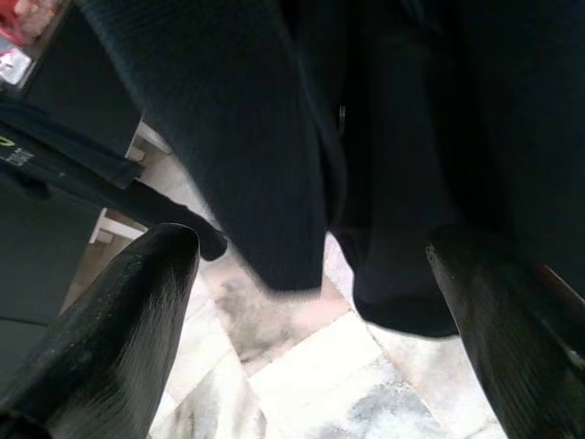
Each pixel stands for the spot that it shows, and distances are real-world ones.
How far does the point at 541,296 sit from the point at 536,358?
0.034ft

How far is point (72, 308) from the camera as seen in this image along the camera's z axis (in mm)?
62

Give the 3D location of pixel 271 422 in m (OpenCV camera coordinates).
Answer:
(-0.050, 0.426, 0.779)

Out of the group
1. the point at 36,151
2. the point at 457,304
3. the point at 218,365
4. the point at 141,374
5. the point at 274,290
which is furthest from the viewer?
the point at 218,365

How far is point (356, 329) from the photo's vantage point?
29.81 inches

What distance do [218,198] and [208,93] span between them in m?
0.030

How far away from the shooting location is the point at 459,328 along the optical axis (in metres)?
0.087

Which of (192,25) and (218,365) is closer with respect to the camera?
(192,25)

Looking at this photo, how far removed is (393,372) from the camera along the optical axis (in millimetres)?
695

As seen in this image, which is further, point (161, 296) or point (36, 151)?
point (36, 151)

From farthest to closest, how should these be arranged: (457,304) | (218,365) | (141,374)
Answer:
(218,365)
(457,304)
(141,374)

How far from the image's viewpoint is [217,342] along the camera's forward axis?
91.2 cm

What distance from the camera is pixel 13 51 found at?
3.163 ft

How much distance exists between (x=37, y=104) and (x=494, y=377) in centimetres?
116.6

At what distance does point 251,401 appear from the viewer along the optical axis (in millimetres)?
816

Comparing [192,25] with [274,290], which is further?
[274,290]

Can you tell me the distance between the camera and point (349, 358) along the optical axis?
744mm

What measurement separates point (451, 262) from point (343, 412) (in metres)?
0.726

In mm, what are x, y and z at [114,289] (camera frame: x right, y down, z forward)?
(-32, 12, 65)

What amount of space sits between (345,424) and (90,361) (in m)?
0.759

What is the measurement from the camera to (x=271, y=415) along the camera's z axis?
30.89 inches

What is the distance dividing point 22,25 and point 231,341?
107.6 cm

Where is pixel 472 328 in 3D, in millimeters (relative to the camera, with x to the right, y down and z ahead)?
(38, 23, 80)
